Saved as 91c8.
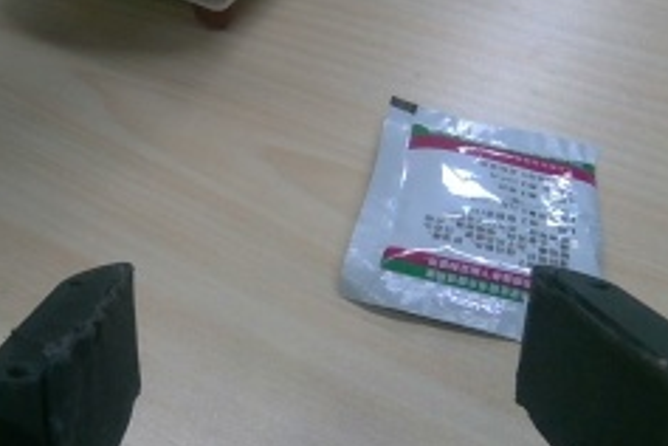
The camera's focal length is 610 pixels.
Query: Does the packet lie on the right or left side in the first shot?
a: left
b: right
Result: b
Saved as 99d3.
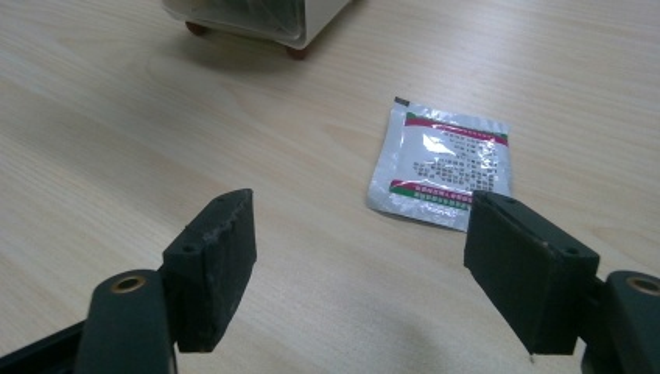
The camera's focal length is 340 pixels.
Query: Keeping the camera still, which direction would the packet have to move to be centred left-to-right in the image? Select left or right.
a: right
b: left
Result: b
